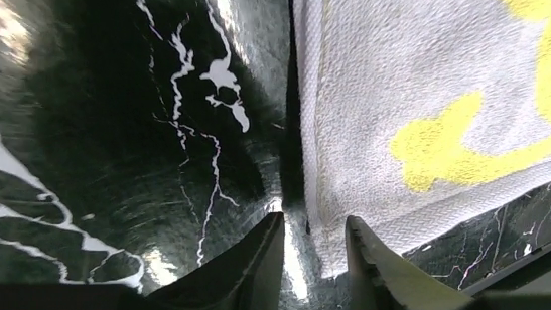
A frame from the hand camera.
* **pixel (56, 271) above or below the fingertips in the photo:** Below.
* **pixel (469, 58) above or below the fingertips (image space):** Above.
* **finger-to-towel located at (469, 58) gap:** 8.9 centimetres.
